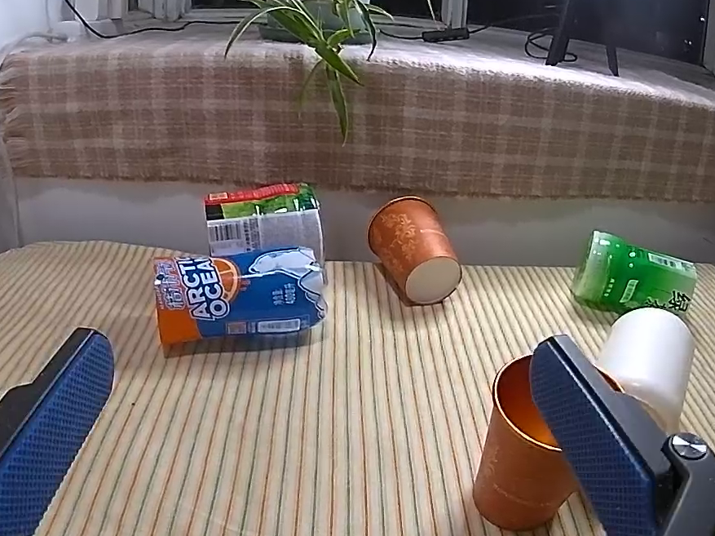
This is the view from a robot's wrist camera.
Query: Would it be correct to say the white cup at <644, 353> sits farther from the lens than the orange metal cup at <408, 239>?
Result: No.
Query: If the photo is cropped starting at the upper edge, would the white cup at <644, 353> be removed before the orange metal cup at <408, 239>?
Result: No.
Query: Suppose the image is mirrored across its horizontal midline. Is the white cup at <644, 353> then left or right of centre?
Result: Right.
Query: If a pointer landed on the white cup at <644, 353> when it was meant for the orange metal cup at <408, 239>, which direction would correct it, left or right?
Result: Left.
